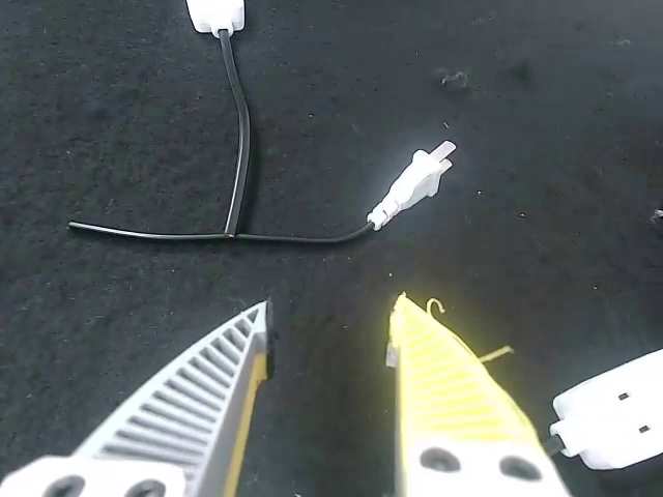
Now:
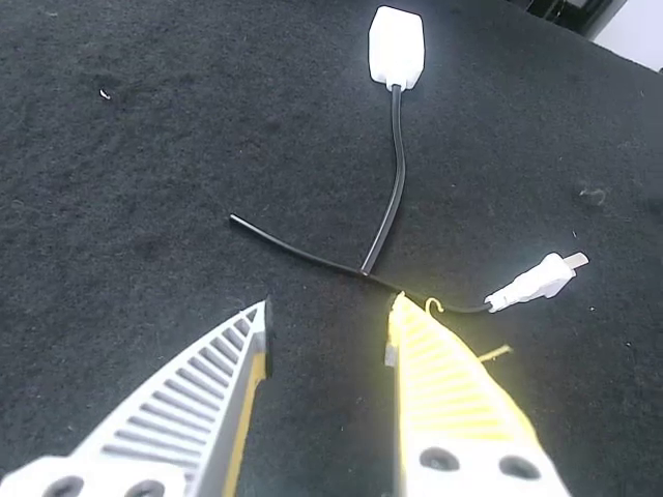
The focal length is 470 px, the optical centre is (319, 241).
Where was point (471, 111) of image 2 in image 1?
[313, 33]
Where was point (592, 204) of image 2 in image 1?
[456, 89]
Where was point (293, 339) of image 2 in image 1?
[172, 327]
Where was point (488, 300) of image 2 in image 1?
[369, 219]
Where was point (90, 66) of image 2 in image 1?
out of view
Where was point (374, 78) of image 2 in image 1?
[199, 29]
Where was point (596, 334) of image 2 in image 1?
[487, 216]
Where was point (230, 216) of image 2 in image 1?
[70, 225]
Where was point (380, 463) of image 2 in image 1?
[294, 418]
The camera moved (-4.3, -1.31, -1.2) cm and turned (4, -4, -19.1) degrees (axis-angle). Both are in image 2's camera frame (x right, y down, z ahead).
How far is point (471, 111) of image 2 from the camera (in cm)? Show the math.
In image 1: (313, 33)
Lens distortion: small
Corrected for the turn = (313, 33) rotated by (-4, 4, 19.1) degrees = (407, 84)
Parallax in x = 407 - 471 = -64 px
Pixels from centre = 407 - 319 = 88 px
Depth = (focal length * move right - pixels from centre * move ahead) / parallax = (470 * (-4.3) - 88 * (-1.2)) / (-64) = (-2021 - (-105.6)) / (-64) = -1915.4 / (-64) = 29.9 cm
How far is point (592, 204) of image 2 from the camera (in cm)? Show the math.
In image 1: (456, 89)
Lens distortion: small
Corrected for the turn = (456, 89) rotated by (-4, 4, 19.1) degrees = (527, 179)
Parallax in x = 527 - 592 = -65 px
Pixels from centre = 527 - 319 = 208 px
Depth = (focal length * move right - pixels from centre * move ahead) / parallax = (470 * (-4.3) - 208 * (-1.2)) / (-65) = (-2021 - (-249.6)) / (-65) = -1771.4 / (-65) = 27.3 cm
